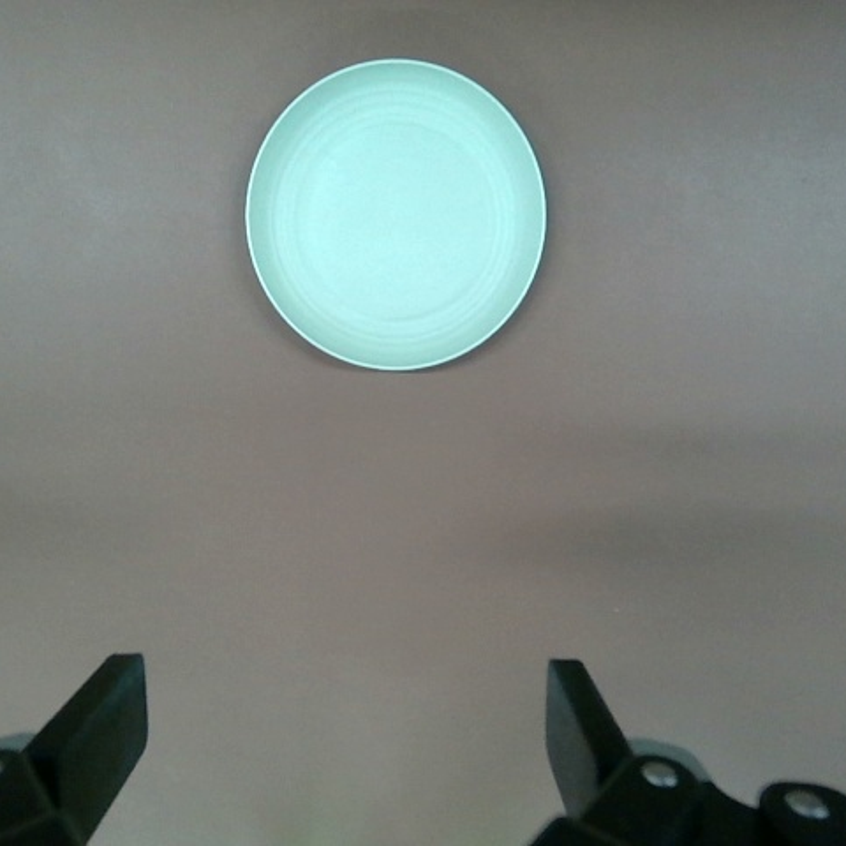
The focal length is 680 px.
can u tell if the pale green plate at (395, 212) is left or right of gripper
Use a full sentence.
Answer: To reach the pale green plate at (395, 212), the hand has to go right.
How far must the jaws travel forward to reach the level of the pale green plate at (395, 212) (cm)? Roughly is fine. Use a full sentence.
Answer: Looking down the gripper's axis, the fingertips are behind the pale green plate at (395, 212) by 39 cm.
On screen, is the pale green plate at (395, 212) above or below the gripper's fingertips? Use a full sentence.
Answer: In the picture, the pale green plate at (395, 212) is above the gripper's fingertips.
